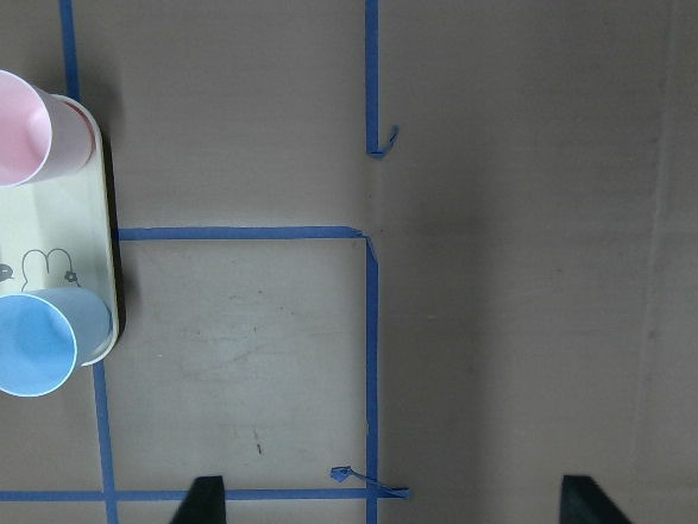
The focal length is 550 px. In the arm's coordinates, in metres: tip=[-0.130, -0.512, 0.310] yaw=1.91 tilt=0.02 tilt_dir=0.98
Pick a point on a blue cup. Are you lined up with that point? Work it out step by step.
Blue cup: pixel (32, 341)
Going straight down, the gripper lands at: (366, 306)
Error right in the picture ~ -0.273 m
Error up in the picture ~ -0.017 m
Picture right, in the arm's axes = (cos(yaw), sin(yaw)) = (cos(1.91), sin(1.91)) = (-0.333, 0.943)
Picture up, in the arm's axes = (-sin(yaw), cos(yaw)) = (-0.943, -0.333)
Move = error right * picture right + error up * picture up = -0.273 * (-0.333, 0.943) + (-0.017) * (-0.943, -0.333) = (0.107, -0.252) m
Goal = tip + move = (-0.130, -0.512) + (0.107, -0.252) = (-0.023, -0.764) m
Distance to move = sqrt(0.107**2 + (-0.252)**2) = 0.274 m
Lined up (within 0.02 m)? 0.274 >= 0.02, so no
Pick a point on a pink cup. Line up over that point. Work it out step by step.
Pink cup: pixel (12, 125)
Going straight down, the gripper lands at: (366, 306)
Error right in the picture ~ -0.277 m
Error up in the picture ~ 0.155 m
Picture right, in the arm's axes = (cos(yaw), sin(yaw)) = (cos(1.91), sin(1.91)) = (-0.333, 0.943)
Picture up, in the arm's axes = (-sin(yaw), cos(yaw)) = (-0.943, -0.333)
Move = error right * picture right + error up * picture up = -0.277 * (-0.333, 0.943) + 0.155 * (-0.943, -0.333) = (-0.054, -0.313) m
Goal = tip + move = (-0.130, -0.512) + (-0.054, -0.313) = (-0.184, -0.825) m
Distance to move = sqrt((-0.054)**2 + (-0.313)**2) = 0.318 m
Lined up before the move (within 0.02 m)? 0.318 >= 0.02, so no
